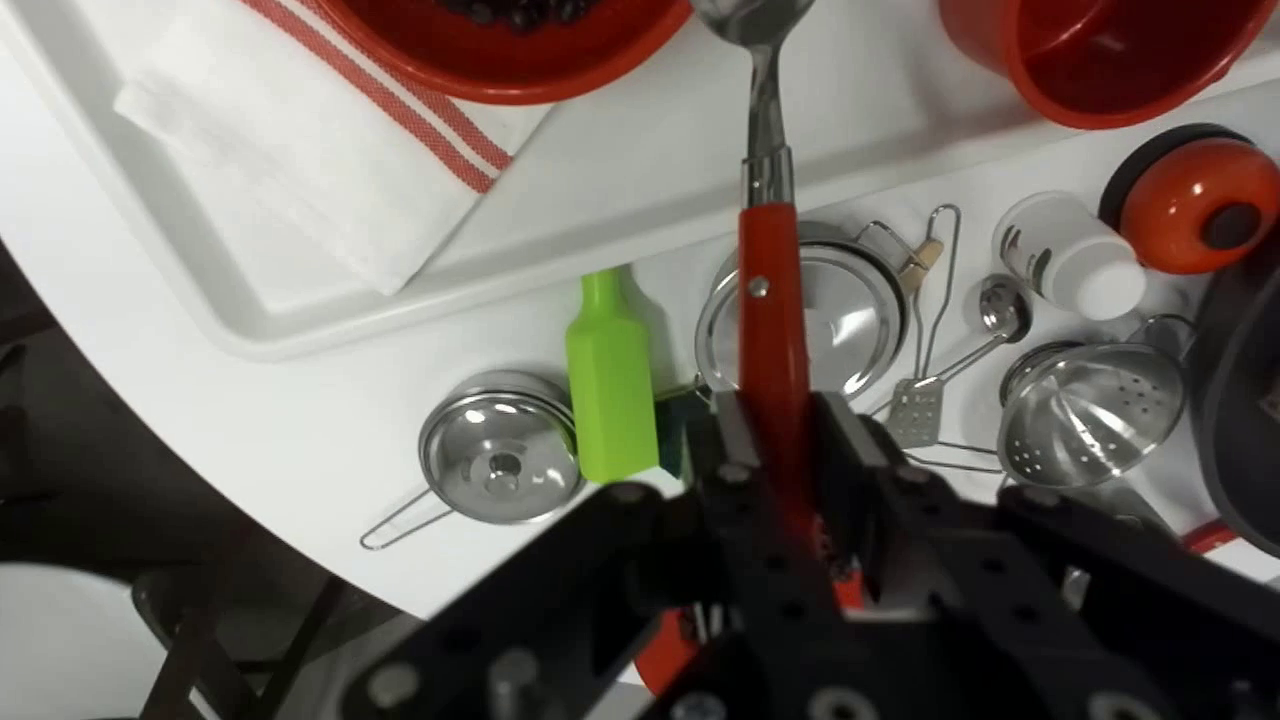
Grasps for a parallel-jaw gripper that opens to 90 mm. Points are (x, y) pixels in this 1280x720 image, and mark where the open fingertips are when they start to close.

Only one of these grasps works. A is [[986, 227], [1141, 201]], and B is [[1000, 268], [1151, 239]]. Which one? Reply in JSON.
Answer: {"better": "B", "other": "slips"}

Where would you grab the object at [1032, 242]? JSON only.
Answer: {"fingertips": [[1013, 280], [1137, 245]]}

